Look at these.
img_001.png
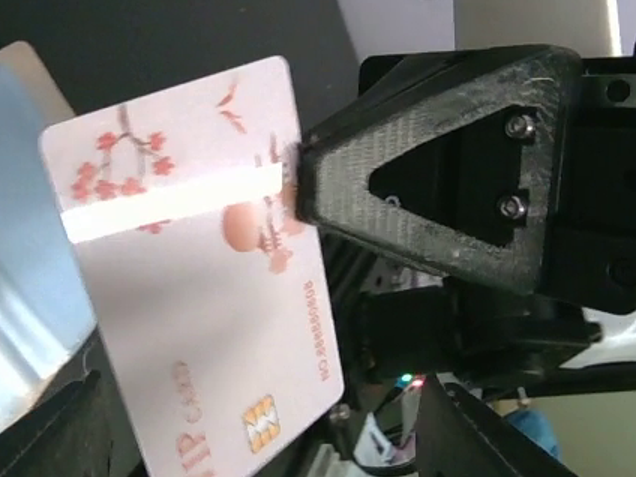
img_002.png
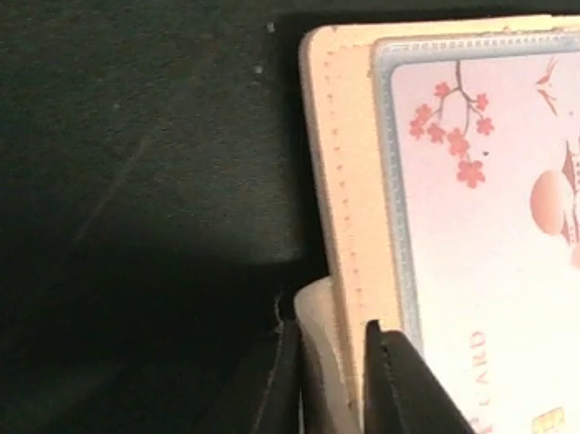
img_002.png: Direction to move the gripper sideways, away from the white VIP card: left.
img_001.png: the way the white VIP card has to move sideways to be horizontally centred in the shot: right.
